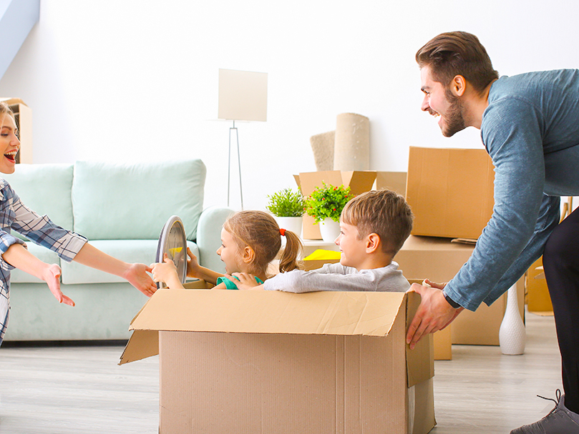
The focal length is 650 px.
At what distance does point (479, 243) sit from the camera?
1220mm

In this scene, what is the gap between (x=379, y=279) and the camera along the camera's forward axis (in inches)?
53.0

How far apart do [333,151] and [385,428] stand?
340 cm

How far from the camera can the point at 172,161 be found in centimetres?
305

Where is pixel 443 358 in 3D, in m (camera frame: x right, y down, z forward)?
(0.56, 0.52, 2.41)

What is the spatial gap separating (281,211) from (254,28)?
1902 mm

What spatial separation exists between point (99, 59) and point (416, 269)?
136 inches

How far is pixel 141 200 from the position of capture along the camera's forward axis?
9.74ft

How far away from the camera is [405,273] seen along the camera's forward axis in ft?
8.58

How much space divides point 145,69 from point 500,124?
4.13 metres

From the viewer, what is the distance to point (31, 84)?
519 cm

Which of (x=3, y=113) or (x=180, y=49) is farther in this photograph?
(x=180, y=49)

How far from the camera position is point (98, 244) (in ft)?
8.81

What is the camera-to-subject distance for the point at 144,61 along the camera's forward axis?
194 inches

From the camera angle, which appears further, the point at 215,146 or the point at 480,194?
the point at 215,146

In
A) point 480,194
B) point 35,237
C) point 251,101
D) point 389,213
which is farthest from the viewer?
point 251,101

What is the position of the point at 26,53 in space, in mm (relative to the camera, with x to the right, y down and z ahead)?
(-2161, -1346, 5189)

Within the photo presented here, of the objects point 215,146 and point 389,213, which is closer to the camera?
point 389,213

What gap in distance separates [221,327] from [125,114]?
410cm

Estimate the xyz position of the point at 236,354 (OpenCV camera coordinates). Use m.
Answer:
(-0.11, 0.27, 1.29)

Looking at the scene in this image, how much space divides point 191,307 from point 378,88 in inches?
139

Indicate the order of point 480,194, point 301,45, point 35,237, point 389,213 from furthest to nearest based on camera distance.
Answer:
1. point 301,45
2. point 480,194
3. point 35,237
4. point 389,213

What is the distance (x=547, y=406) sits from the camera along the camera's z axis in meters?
1.79
